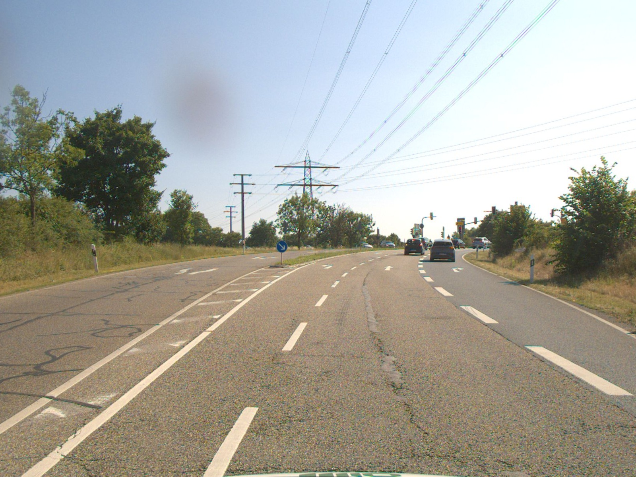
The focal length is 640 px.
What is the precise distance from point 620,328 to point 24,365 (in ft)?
32.3

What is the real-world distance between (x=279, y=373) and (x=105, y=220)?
1377 inches

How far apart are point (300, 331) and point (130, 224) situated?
37263 millimetres

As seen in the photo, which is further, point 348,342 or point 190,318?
point 190,318

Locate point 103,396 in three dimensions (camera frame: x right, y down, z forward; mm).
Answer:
(-2076, 1461, 6217)

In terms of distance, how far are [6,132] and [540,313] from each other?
22202mm

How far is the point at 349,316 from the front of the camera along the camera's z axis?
12.7 meters

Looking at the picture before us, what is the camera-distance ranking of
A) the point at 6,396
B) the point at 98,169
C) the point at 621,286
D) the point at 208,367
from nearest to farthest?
the point at 6,396
the point at 208,367
the point at 621,286
the point at 98,169

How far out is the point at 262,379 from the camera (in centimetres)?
698

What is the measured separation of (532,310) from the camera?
14.7m

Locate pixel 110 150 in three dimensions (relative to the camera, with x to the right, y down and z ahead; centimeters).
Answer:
(-1231, -499, 3798)

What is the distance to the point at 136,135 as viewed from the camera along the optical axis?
39.5 m

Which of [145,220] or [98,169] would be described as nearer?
[98,169]

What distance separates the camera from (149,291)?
17803mm

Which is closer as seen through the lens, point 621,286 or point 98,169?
point 621,286

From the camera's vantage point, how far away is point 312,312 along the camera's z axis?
43.8ft

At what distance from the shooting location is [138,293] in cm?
1749

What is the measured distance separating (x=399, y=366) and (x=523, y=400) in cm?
187

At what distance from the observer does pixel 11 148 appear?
2748cm

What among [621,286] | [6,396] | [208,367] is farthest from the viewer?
[621,286]

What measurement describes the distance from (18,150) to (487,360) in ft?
82.9

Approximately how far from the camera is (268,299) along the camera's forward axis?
16119mm

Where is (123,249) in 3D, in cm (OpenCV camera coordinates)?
(-1181, 63, 3900)
